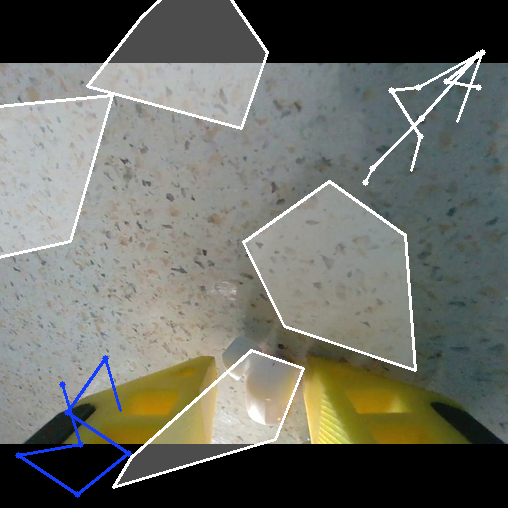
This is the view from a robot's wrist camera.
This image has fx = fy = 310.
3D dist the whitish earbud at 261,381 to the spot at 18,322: 13 cm
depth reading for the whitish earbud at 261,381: 9 cm
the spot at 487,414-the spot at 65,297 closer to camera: the spot at 487,414
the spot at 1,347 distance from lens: 17 cm
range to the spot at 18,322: 15 cm
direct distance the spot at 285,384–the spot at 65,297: 10 cm
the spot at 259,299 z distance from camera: 9 cm
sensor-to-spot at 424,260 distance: 7 cm
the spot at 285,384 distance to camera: 9 cm
